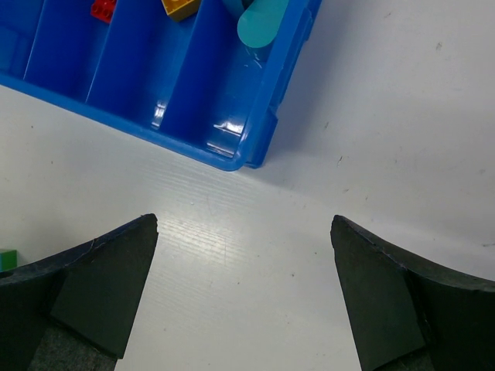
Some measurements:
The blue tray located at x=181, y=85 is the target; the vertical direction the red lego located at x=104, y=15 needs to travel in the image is down.
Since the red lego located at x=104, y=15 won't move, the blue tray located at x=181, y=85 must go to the left in the image to meet it.
